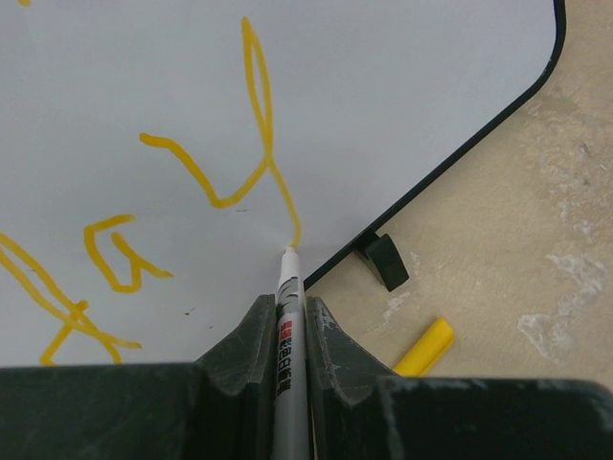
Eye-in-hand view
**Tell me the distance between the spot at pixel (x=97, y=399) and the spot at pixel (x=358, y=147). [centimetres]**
Approx. 16 centimetres.

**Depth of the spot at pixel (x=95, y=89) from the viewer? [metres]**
Approx. 0.14 metres.

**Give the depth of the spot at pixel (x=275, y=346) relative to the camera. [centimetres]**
Approx. 9 centimetres.

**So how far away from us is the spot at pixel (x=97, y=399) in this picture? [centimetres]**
Approx. 3 centimetres.

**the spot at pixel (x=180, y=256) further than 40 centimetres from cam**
No.

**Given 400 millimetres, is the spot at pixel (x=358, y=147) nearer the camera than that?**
Yes.

